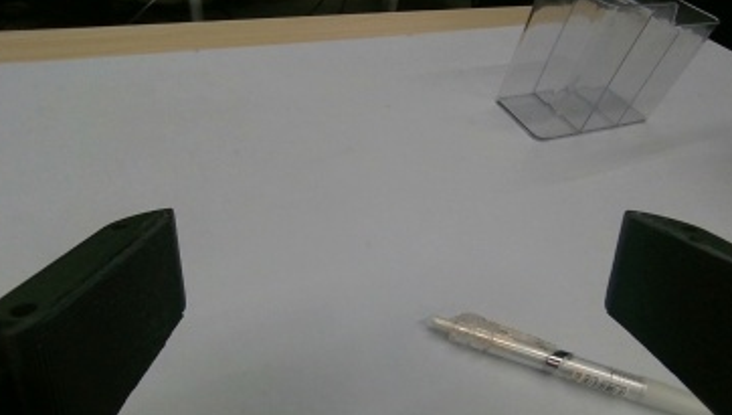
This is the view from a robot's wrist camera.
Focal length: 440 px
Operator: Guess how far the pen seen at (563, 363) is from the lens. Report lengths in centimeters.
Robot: 20.0
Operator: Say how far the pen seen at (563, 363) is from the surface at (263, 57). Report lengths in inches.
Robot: 12.3
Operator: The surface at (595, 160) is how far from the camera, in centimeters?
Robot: 32.8
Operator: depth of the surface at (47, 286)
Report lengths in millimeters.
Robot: 61
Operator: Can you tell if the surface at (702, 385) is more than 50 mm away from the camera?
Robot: yes
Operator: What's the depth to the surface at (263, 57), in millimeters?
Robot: 367
